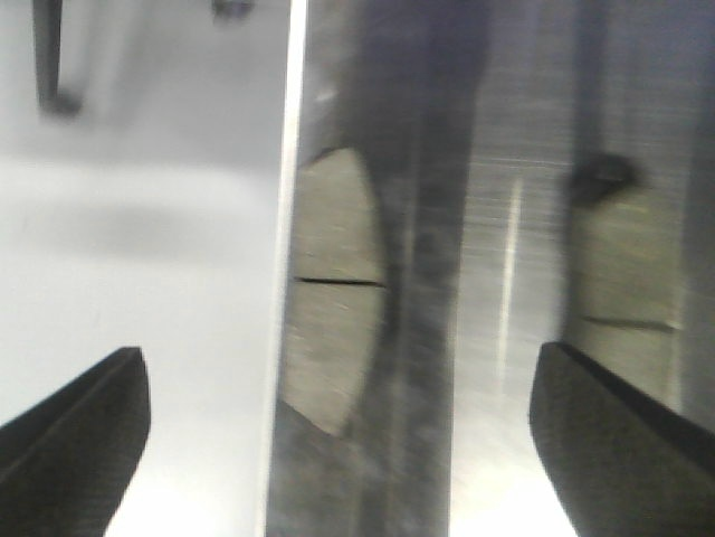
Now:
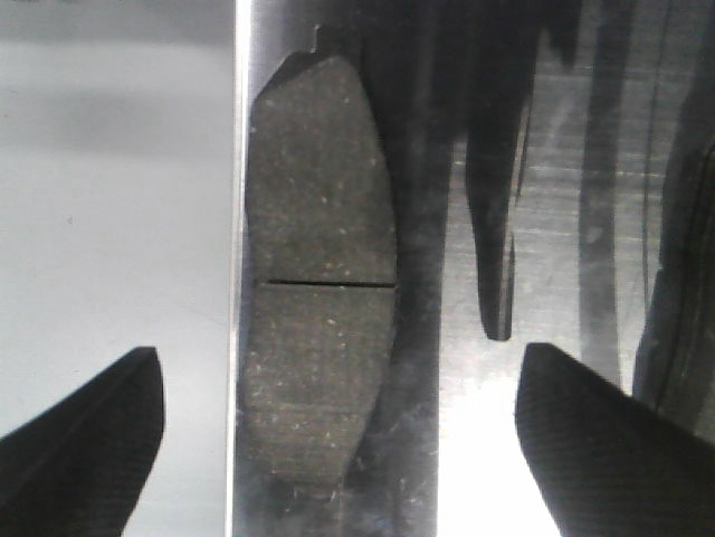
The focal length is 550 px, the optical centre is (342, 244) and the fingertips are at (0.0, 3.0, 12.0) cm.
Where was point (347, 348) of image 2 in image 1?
[352, 324]
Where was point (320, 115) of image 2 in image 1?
[336, 179]
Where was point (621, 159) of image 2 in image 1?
[522, 212]
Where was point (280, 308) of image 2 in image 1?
[311, 297]
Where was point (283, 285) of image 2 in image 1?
[312, 283]
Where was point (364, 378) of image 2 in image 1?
[364, 346]
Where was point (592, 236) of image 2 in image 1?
[506, 260]
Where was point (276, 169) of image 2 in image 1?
[309, 209]
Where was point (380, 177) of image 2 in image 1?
[374, 216]
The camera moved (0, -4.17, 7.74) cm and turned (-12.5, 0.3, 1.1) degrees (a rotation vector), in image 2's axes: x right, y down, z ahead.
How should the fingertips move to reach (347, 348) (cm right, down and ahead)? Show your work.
Same point in image 1: (352, 324)
Lens distortion: small
Without the rotation = (352, 324) rotated by (12.5, -0.3, -1.1) degrees = (349, 203)
Parallax in y = 203 - 348 = -145 px
Pixels from centre = 203 - 244 = -41 px
Depth = (focal length · move down - pixels from centre · move ahead) / parallax = (550 · (-4.17) - (-41) · 7.74) / (-145) = (-2293.5 - (-317.34)) / (-145) = -1976.16 / (-145) = 13.6 cm
Right of the camera = (x - centre x) · depth / focal length = (347 - 342) · 13.6 / 550 = 0.1 cm
Down from the camera = (y - centre y) · depth / focal length = (348 - 244) · 13.6 / 550 = 2.6 cm
Offset = (right, down, depth) - fingertips = (0.1, 2.6, 13.6) - (0.0, 3.0, 12.0) = (0.1, -0.4, 1.6) cm
Would the fingertips close on that exact spot? no
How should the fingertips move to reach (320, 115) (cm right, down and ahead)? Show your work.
Same point in image 1: (336, 179)
Lens distortion: small
Without the rotation = (336, 179) rotated by (12.5, -0.3, -1.1) degrees = (330, 52)
Parallax in y = 52 - 115 = -63 px
Pixels from centre = 52 - 244 = -192 px
Depth = (focal length · move down - pixels from centre · move ahead) / parallax = (550 · (-4.17) - (-192) · 7.74) / (-63) = (-2293.5 - (-1486.08)) / (-63) = -807.42 / (-63) = 12.8 cm
Right of the camera = (x - centre x) · depth / focal length = (320 - 342) · 12.8 / 550 = -0.5 cm
Down from the camera = (y - centre y) · depth / focal length = (115 - 244) · 12.8 / 550 = -3.0 cm
Offset = (right, down, depth) - fingertips = (-0.5, -3.0, 12.8) - (0.0, 3.0, 12.0) = (-0.5, -6.0, 0.8) cm
Would the fingertips close on that exact spot? no
